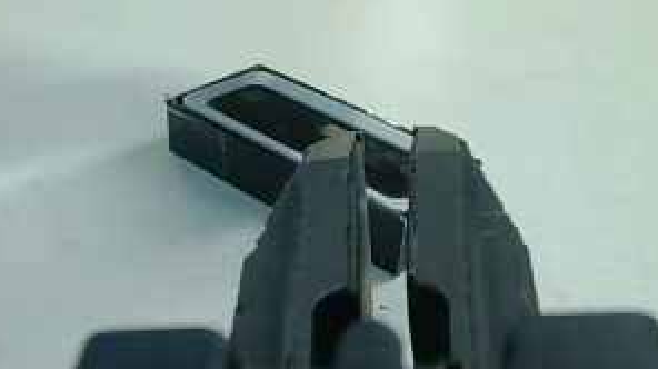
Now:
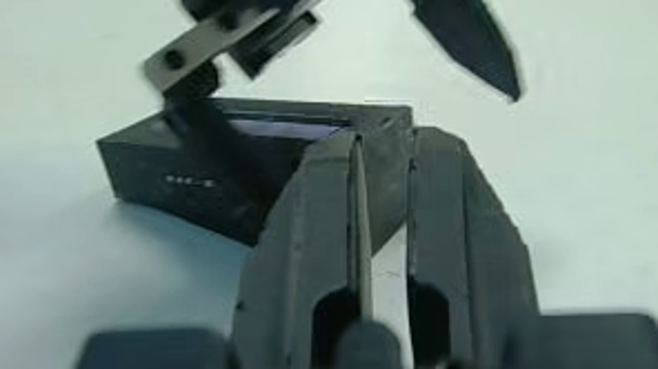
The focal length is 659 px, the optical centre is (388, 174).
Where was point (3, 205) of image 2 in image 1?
[44, 141]
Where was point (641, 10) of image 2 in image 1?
out of view
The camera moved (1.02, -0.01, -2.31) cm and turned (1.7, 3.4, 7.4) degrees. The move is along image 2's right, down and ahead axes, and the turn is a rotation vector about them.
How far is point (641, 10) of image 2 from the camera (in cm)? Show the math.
In image 1: out of view, so can't triangulate
Depth ≈ 51.5 cm
